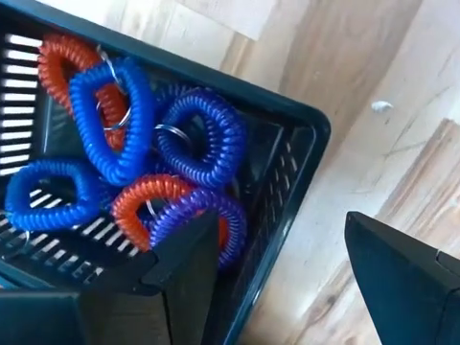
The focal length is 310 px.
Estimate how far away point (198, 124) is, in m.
0.149
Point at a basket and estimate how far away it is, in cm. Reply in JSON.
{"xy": [12, 128], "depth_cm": 16.0}
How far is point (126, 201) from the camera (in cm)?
13.9
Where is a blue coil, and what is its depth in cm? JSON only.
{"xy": [121, 167], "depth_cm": 13.2}
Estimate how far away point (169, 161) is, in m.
0.139
